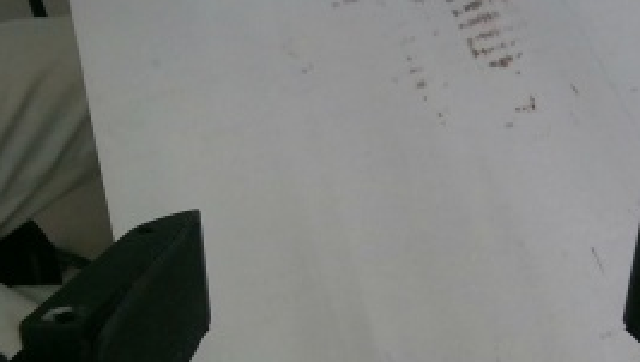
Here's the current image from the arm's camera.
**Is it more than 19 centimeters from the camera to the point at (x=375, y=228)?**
Yep

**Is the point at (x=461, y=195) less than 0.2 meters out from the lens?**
Nope

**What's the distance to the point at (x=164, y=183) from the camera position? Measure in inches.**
Around 11 inches

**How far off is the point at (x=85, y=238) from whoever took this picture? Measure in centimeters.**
Around 89 centimeters

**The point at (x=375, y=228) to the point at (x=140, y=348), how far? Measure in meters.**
Around 0.21 meters

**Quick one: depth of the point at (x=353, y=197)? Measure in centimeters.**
Around 28 centimeters

